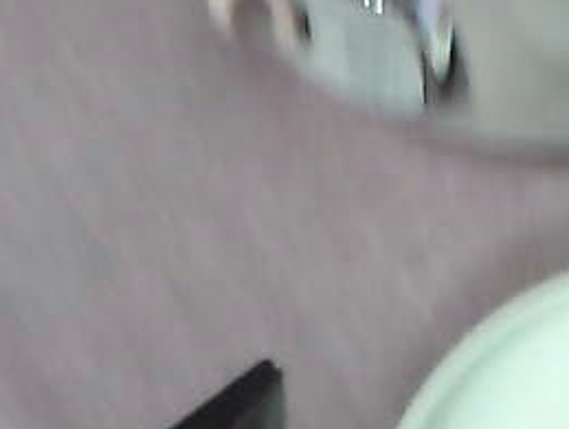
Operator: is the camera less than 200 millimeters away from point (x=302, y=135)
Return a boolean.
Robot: False
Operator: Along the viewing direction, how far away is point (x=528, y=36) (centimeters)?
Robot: The depth of point (x=528, y=36) is 24.9 centimeters.
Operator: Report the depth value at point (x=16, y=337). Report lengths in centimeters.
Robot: The range from the camera to point (x=16, y=337) is 36.5 centimeters.
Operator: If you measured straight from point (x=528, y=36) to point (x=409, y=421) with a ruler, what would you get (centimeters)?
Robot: The distance from point (x=528, y=36) to point (x=409, y=421) is 12.5 centimeters.
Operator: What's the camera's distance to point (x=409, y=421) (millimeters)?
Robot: The distance between the lens and point (x=409, y=421) is 305 millimeters.
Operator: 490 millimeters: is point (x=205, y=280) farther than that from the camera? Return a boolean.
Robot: False
